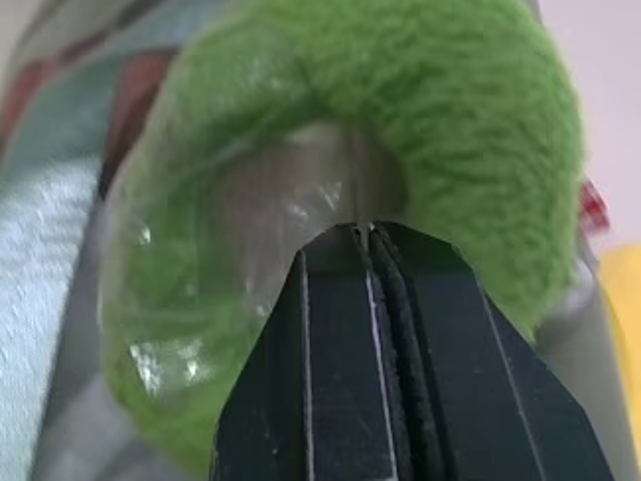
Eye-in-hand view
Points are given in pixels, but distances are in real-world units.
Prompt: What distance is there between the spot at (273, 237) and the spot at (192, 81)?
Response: 0.9in

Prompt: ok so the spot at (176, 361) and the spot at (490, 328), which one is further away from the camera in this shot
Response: The spot at (176, 361)

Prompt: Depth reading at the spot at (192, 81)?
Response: 4.0in

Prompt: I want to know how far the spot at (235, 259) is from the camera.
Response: 4.3in

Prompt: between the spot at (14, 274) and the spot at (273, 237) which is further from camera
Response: The spot at (14, 274)

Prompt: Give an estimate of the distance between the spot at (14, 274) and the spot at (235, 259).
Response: 3.2in

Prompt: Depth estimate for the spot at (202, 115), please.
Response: 4.0in

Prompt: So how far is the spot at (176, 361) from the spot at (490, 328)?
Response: 2.1in

